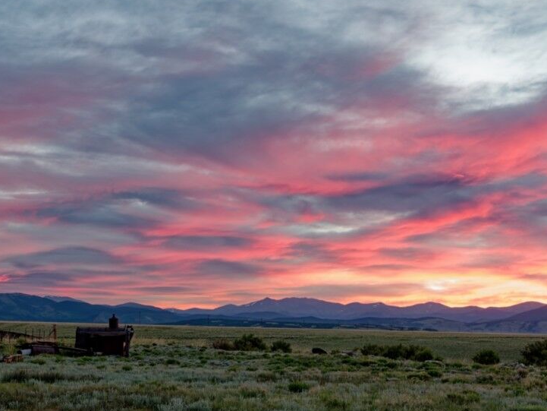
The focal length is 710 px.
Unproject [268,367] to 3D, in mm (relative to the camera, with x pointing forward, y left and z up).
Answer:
(33285, 330, -7674)

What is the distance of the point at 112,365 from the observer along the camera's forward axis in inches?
1262

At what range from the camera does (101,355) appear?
127 ft

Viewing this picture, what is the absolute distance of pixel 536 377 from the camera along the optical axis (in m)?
30.3

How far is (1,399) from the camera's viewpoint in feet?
60.3

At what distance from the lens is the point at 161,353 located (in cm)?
4183

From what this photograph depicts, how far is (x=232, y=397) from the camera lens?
19571 millimetres

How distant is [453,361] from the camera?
42.1 metres

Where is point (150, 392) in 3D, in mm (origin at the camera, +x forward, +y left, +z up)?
(20285, 3653, -5505)

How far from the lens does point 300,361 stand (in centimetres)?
3793

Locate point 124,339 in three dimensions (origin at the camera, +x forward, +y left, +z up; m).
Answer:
(40.79, 8.93, -8.00)

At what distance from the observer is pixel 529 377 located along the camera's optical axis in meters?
29.7

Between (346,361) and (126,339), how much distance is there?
1277 centimetres

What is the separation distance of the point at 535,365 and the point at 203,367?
20184 millimetres

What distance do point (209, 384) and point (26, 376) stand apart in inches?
267
